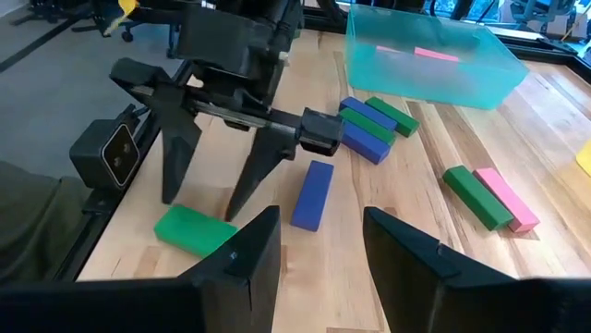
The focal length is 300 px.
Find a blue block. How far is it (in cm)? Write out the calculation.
Location: (307, 216)
Edges: (300, 192), (326, 199)
Apparent size = √((326 - 300)² + (199 - 192)²) = 27 px
Real size ≈ 2.6 cm
Distance from the camera = focal length × real size / apparent size = 300 × 2.6 / 27 = 28.9 cm
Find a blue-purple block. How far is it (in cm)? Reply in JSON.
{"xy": [367, 146], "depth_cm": 34.1}
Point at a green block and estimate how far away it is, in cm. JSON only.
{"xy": [476, 197], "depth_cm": 30.8}
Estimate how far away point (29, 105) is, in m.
1.55
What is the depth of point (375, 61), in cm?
42.2
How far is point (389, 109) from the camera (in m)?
0.40
